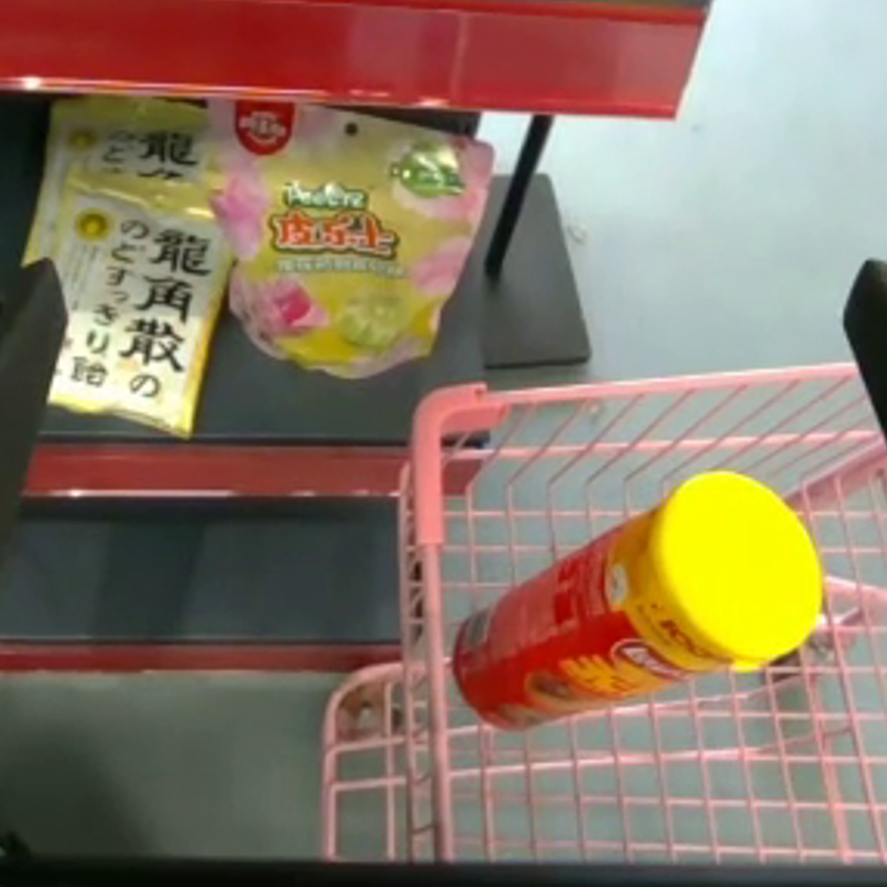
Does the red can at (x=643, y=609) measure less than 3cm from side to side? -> no
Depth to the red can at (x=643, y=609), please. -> 37.6cm
